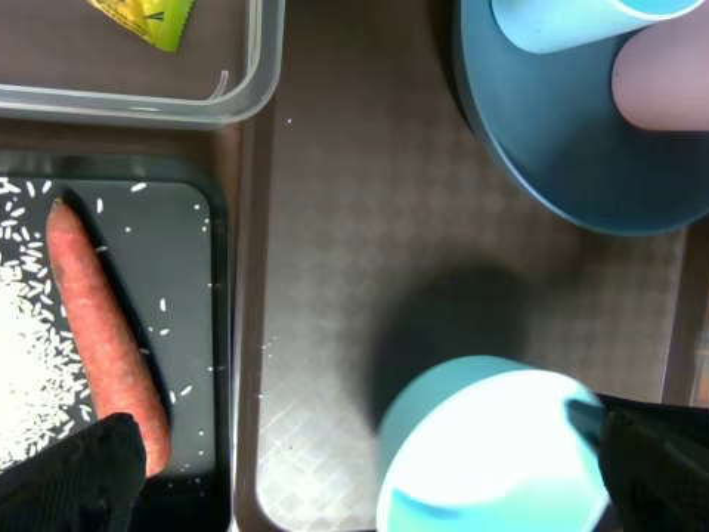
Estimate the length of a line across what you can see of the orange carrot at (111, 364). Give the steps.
Actual size ≈ 13.1 cm
Endpoints: (51, 210), (154, 472)
Apparent size = √((154 - 51)² + (472 - 210)²) = 282 px
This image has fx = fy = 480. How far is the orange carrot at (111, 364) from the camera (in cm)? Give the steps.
Distance = focal length · actual size / apparent size = 480 · 13.1 / 282 = 22.3 cm
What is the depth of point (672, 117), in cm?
25.1
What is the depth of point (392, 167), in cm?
25.8
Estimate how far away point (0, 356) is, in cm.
22.2
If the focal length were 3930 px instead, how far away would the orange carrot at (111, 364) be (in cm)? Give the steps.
Distance = focal length · actual size / apparent size = 3930 · 13.1 / 282 = 182.6 cm
